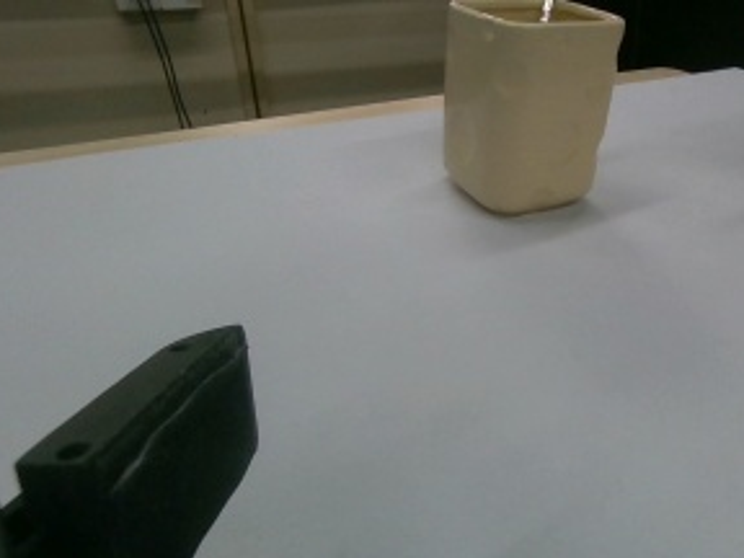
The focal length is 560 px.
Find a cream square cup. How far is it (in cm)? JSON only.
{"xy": [528, 81], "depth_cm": 29.0}
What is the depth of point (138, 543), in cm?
6.2
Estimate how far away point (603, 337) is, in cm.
25.6
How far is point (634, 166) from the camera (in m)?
0.420
